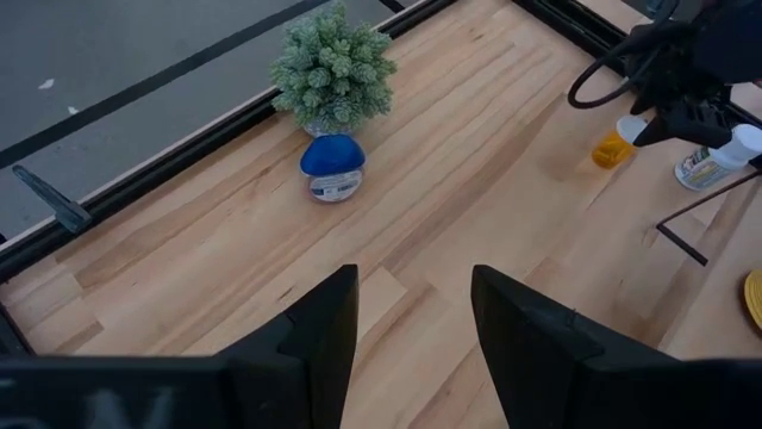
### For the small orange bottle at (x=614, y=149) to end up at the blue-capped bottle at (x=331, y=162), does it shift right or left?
left

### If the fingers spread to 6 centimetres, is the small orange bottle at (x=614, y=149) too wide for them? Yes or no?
no

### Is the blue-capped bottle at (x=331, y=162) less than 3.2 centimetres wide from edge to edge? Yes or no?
no

